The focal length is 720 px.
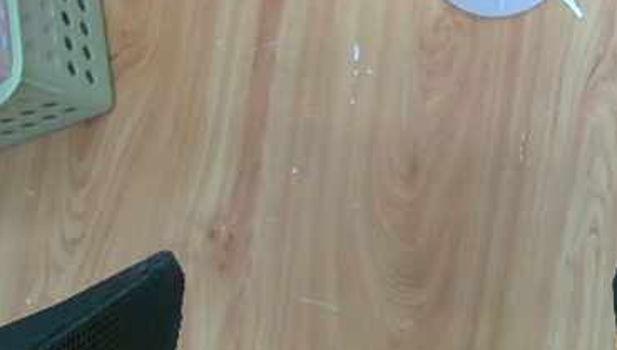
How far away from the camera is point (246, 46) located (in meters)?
0.411

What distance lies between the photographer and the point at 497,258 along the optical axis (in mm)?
338

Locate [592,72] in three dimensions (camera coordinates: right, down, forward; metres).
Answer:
(0.136, -0.049, 0.332)

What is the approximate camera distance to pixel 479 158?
34.9 cm

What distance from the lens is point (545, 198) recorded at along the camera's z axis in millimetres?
333

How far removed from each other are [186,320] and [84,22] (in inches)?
7.00

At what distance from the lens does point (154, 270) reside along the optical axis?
140 mm

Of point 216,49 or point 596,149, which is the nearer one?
point 596,149

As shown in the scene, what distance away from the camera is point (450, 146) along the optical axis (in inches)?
13.99

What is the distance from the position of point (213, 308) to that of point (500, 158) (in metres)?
0.173

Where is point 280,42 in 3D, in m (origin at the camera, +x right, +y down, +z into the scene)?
(-0.014, -0.073, 0.402)

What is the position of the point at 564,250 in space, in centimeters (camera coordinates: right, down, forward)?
(12.0, 3.5, 32.6)

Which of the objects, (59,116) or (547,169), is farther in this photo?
(59,116)

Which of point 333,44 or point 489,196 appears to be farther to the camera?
point 333,44

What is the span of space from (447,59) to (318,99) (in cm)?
7.2

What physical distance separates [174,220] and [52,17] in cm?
12.5

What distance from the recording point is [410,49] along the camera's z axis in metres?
0.371

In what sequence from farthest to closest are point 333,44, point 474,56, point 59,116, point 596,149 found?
point 59,116
point 333,44
point 474,56
point 596,149

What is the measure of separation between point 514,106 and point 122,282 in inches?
10.18

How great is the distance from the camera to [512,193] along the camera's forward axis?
1.114ft

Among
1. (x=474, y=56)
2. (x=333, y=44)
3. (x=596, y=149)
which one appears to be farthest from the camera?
(x=333, y=44)

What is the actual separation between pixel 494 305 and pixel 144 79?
0.782ft

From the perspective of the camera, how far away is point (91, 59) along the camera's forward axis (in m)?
0.426
